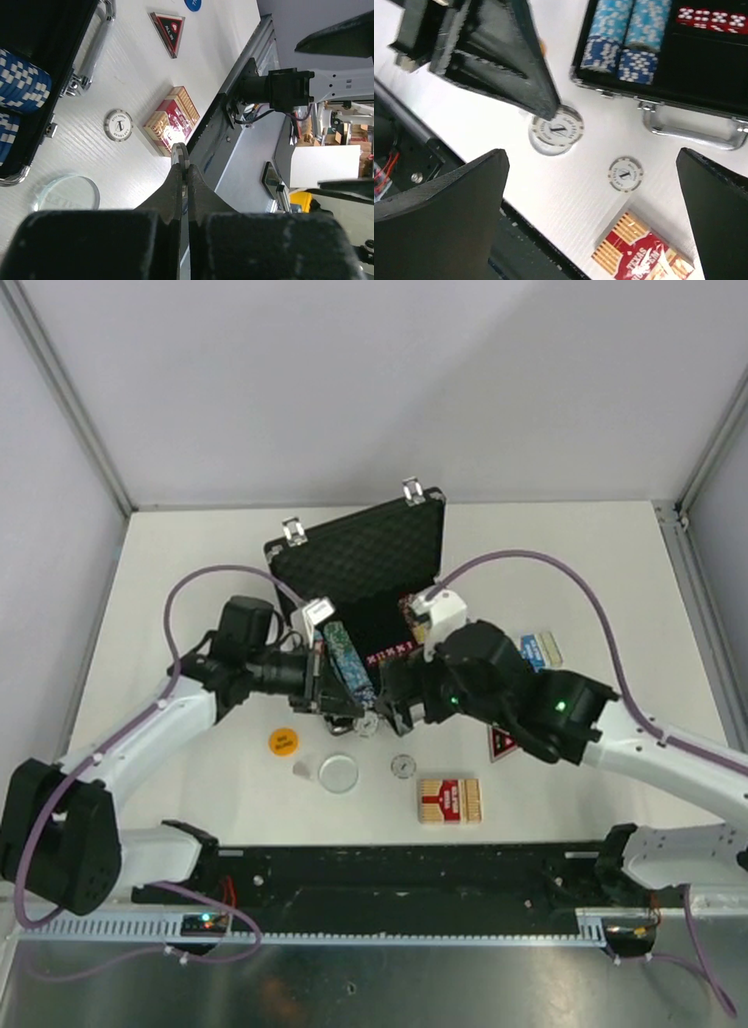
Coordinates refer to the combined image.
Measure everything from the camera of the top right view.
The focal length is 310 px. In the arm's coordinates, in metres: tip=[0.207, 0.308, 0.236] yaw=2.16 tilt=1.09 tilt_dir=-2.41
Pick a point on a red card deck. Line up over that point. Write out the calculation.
Red card deck: at (641, 260)
Spot straight below the gripper: (641, 168)
Gap right in the image ~ -0.001 m
Gap up in the image ~ -0.097 m
Image right, in the arm's axes = (cos(yaw), sin(yaw)) = (cos(2.16), sin(2.16)) = (-0.556, 0.831)
Image up, in the arm's axes = (-sin(yaw), cos(yaw)) = (-0.831, -0.556)
Move = gap right * image right + gap up * image up = -0.001 * (-0.556, 0.831) + (-0.097) * (-0.831, -0.556) = (0.081, 0.053) m
New position = tip + move = (0.207, 0.308) + (0.081, 0.053) = (0.288, 0.361) m
Distance to move = sqrt(0.081**2 + 0.053**2) = 0.097 m
Lined up to begin with (within 0.02 m)? 0.097 >= 0.02, so no
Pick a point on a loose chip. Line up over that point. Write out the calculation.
Loose chip: at (625, 173)
Spot straight below the gripper: (641, 168)
Gap right in the image ~ -0.019 m
Gap up in the image ~ -0.005 m
Image right, in the arm's axes = (cos(yaw), sin(yaw)) = (cos(2.16), sin(2.16)) = (-0.556, 0.831)
Image up, in the arm's axes = (-sin(yaw), cos(yaw)) = (-0.831, -0.556)
Move = gap right * image right + gap up * image up = -0.019 * (-0.556, 0.831) + (-0.005) * (-0.831, -0.556) = (0.015, -0.013) m
New position = tip + move = (0.207, 0.308) + (0.015, -0.013) = (0.222, 0.295) m
Distance to move = sqrt(0.015**2 + (-0.013)**2) = 0.01985 m
Lined up to begin with (within 0.02 m)? 0.01985 < 0.02, so yes
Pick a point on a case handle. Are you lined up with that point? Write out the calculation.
Case handle: at (692, 134)
Spot straight below the gripper: (641, 168)
Gap right in the image ~ 0.058 m
Gap up in the image ~ 0.037 m
Image right, in the arm's axes = (cos(yaw), sin(yaw)) = (cos(2.16), sin(2.16)) = (-0.556, 0.831)
Image up, in the arm's axes = (-sin(yaw), cos(yaw)) = (-0.831, -0.556)
Move = gap right * image right + gap up * image up = 0.058 * (-0.556, 0.831) + 0.037 * (-0.831, -0.556) = (-0.063, 0.028) m
New position = tip + move = (0.207, 0.308) + (-0.063, 0.028) = (0.144, 0.336) m
Distance to move = sqrt((-0.063)**2 + 0.028**2) = 0.069 m
Lined up (within 0.02 m)? 0.069 >= 0.02, so no
